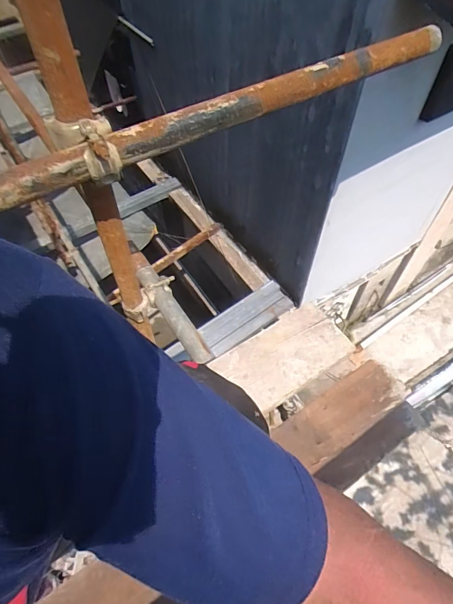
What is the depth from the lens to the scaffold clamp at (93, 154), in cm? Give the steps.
Edges: (45, 121), (119, 177)
Actual size across the view ≈ 13.1 cm
Apparent size = √((119 − 45)² + (177 − 121)²) = 93 px
Focal length ≈ 380 px
Distance from the camera = focal length × actual size ÷ apparent size = 380 × 13.1 ÷ 93 = 53.5 cm
